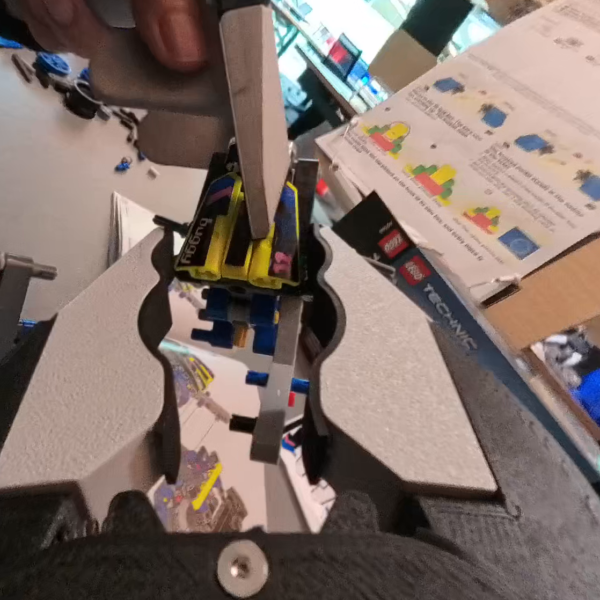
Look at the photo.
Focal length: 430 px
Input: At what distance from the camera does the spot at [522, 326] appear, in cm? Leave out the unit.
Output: 43.7
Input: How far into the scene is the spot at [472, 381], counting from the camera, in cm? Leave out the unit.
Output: 8.5
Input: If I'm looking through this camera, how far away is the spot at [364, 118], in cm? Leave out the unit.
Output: 56.4
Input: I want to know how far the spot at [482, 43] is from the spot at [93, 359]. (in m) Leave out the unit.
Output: 0.667
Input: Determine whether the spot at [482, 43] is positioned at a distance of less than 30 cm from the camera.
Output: Nope.
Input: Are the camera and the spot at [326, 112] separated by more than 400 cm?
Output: Nope.
